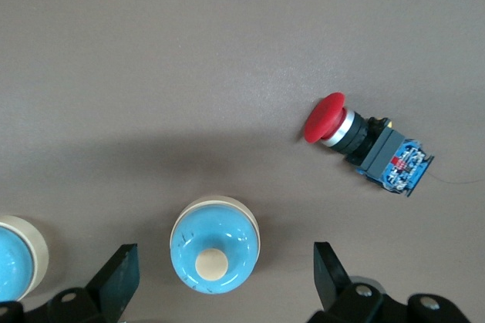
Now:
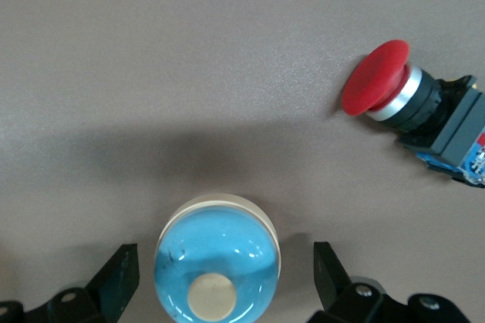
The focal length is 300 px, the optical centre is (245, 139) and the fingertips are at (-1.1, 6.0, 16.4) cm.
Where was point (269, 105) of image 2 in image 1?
[253, 132]
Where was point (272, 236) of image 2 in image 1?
[254, 226]
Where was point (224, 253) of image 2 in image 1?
[220, 236]
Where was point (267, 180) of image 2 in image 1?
[251, 186]
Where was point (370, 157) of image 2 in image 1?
[325, 170]
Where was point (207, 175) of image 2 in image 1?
[208, 181]
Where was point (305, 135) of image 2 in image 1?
[279, 154]
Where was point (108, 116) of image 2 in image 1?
[136, 130]
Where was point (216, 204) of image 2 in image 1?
[215, 203]
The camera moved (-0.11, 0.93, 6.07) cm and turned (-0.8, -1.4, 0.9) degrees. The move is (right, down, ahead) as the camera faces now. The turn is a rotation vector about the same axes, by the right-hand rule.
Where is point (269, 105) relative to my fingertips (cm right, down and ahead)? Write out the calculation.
Match in image 1: (253, 132)
Lens distortion: small
Without the rotation = (253, 132) rotated by (0.8, 1.4, -0.9) degrees = (260, 128)
Disparity in y = 128 - 105 = 23 px
Pixels from centre = 128 - 139 = -11 px
Depth = (focal length · move down - pixels from centre · move ahead) / disparity = (300 · 0.93 - (-11) · 6.07) / 23 = (279 - (-66.77)) / 23 = 345.77 / 23 = 15.0 cm
Right of the camera = (x - centre x) · depth / focal length = (269 - 245) · 15.0 / 300 = 1.2 cm
Down from the camera = (y - centre y) · depth / focal length = (105 - 139) · 15.0 / 300 = -1.7 cm
From the fingertips = (right, down, depth) - fingertips = (1.2, -1.7, 15.0) - (-1.1, 6.0, 16.4) = (2.3, -7.7, -1.4) cm
If I closed now, would that point be between the fingertips? no
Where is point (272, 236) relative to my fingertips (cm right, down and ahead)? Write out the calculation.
Match in image 1: (254, 226)
Lens distortion: small
Without the rotation = (254, 226) rotated by (0.8, 1.4, -0.9) degrees = (263, 221)
Disparity in y = 221 - 236 = -15 px
Pixels from centre = 221 - 139 = 82 px
Depth = (focal length · move down - pixels from centre · move ahead) / disparity = (300 · 0.93 - 82 · 6.07) / (-15) = (279 - 497.74) / (-15) = -218.74 / (-15) = 14.6 cm
Right of the camera = (x - centre x) · depth / focal length = (272 - 245) · 14.6 / 300 = 1.3 cm
Down from the camera = (y - centre y) · depth / focal length = (236 - 139) · 14.6 / 300 = 4.7 cm
From the fingertips = (right, down, depth) - fingertips = (1.3, 4.7, 14.6) - (-1.1, 6.0, 16.4) = (2.4, -1.3, -1.8) cm
If I closed now, would that point be between the fingertips? maybe
